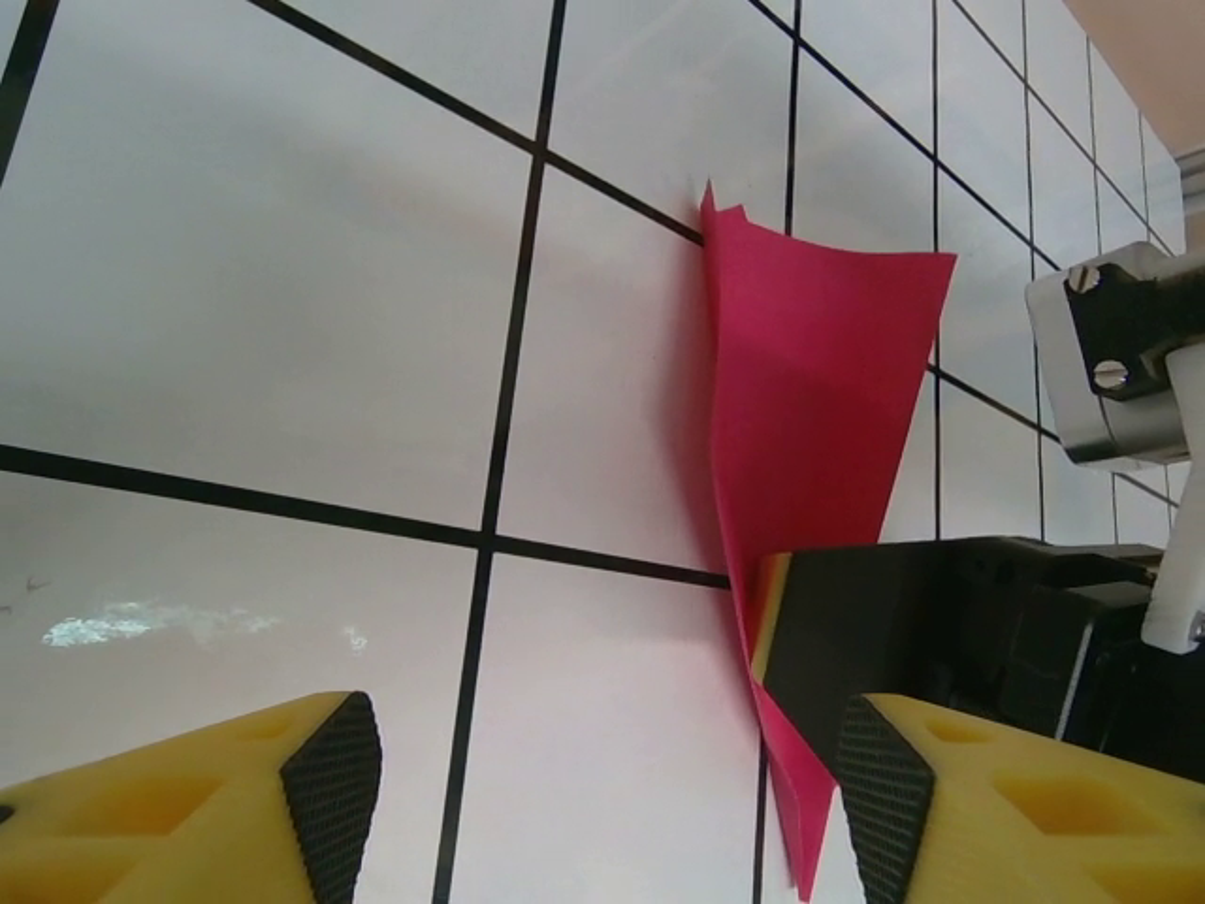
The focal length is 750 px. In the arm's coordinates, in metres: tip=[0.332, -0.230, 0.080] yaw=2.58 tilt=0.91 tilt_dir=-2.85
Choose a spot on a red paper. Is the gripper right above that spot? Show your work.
Red paper: at (810, 415)
Where the gripper would land: (375, 676)
Error right in the picture: about 0.134 m
Error up in the picture: about 0.071 m
Picture right, in the arm's axes = (cos(yaw), sin(yaw)) = (cos(2.58), sin(2.58)) = (-0.846, 0.533)
Picture up, in the arm's axes = (-sin(yaw), cos(yaw)) = (-0.533, -0.846)
Move = error right * picture right + error up * picture up = 0.134 * (-0.846, 0.533) + 0.071 * (-0.533, -0.846) = (-0.151, 0.011) m
Goal = tip + move = (0.332, -0.230) + (-0.151, 0.011) = (0.181, -0.219) m
Distance to move = sqrt((-0.151)^2 + 0.011^2) = 0.151 m
Lined up (within 0.02 m)? 0.151 >= 0.02, so no
